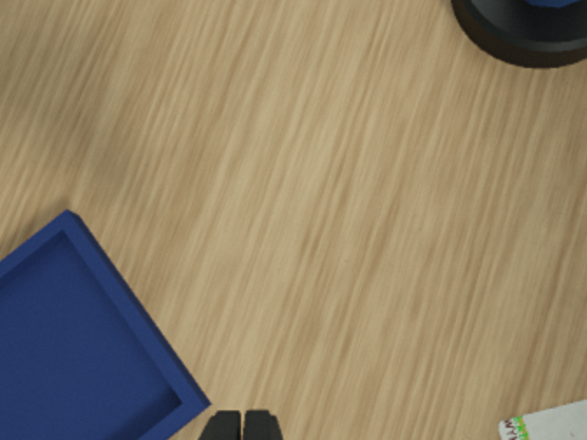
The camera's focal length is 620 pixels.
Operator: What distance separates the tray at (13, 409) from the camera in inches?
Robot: Depth: 12.0 inches.
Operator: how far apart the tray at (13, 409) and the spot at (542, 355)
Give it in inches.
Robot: approx 10.1 inches
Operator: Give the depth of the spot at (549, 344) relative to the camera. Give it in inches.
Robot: Depth: 11.3 inches.
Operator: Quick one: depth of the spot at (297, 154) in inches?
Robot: Roughly 12.6 inches from the viewpoint.
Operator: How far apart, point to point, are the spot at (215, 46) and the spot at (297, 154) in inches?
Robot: Best guess: 3.1 inches.
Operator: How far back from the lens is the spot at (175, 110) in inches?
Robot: It's about 13.1 inches away.
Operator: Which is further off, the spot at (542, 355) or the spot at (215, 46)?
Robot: Farther: the spot at (215, 46)
